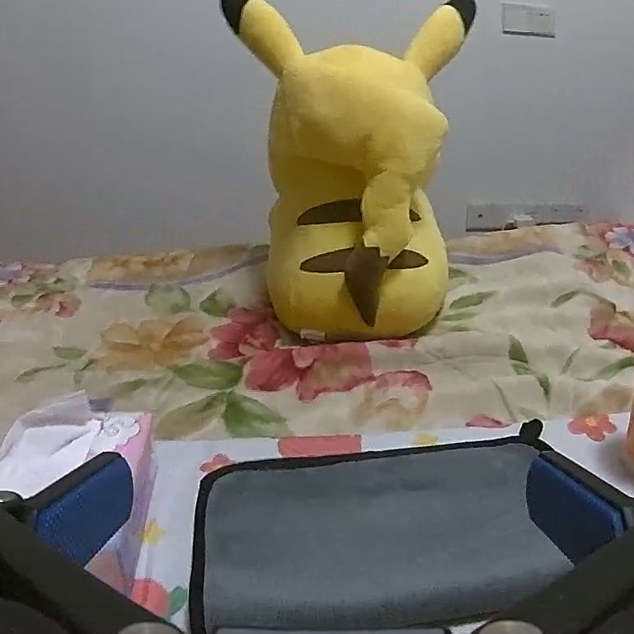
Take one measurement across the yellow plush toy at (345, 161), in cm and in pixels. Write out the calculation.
Physical size ≈ 35.9 cm
Opposite edges: (342, 338), (347, 45)
Apparent size = √((347 − 342)² + (338 − 45)²) = 293 px
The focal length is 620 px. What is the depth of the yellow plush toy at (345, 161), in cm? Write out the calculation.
Depth = focal length × physical size / apparent size = 620 × 35.9 / 293 = 76.0 cm
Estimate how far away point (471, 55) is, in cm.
160.6
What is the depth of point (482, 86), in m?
1.648
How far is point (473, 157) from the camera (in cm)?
174.1
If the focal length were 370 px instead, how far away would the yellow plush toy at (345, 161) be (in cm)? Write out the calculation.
Depth = focal length × physical size / apparent size = 370 × 35.9 / 293 = 45.3 cm
